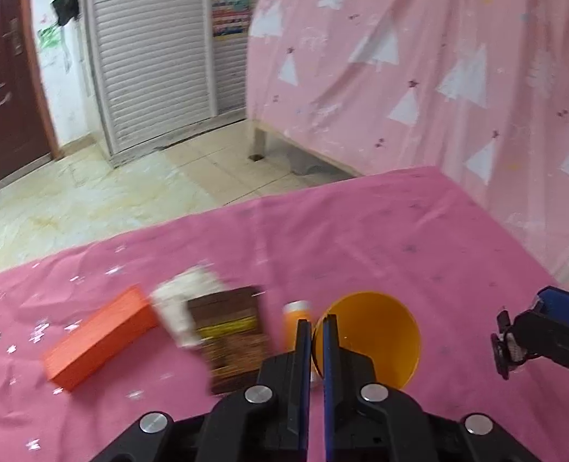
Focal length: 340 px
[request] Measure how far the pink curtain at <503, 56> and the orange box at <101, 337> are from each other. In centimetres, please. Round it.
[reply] Approximately 114 cm.
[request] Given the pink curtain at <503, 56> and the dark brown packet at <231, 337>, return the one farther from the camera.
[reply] The pink curtain.
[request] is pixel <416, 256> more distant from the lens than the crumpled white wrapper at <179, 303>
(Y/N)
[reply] Y.
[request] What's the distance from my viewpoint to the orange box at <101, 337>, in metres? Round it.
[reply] Approximately 0.18 m.
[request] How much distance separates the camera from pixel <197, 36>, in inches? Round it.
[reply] Approximately 69 in.
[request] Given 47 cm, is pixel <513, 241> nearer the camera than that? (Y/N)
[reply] Y.
